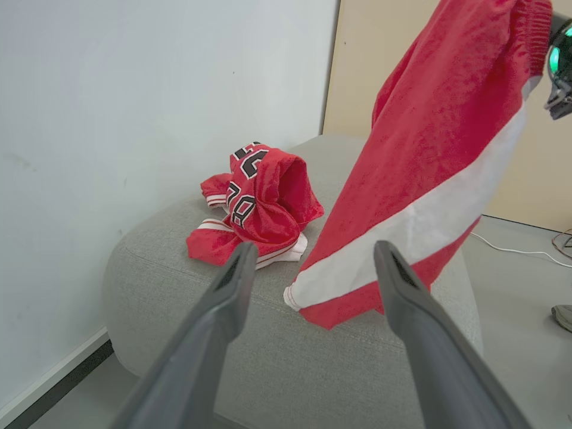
The camera's distance to the surface at [129, 191] comes out to 59.8 cm.
The Euclidean distance from the surface at [287, 360] to the surface at [31, 136] measures 46.3 cm.
The surface at [221, 195] sits 47.7 cm from the camera.
The surface at [122, 49] and the surface at [276, 391] differ in depth, and the closer of them is the surface at [276, 391].
The surface at [287, 360] lies at roughly 34.2 cm from the camera.
The camera sees the surface at [31, 136] at a depth of 42.2 cm.
From where the picture was taken, the surface at [108, 87] is about 51.0 cm away.
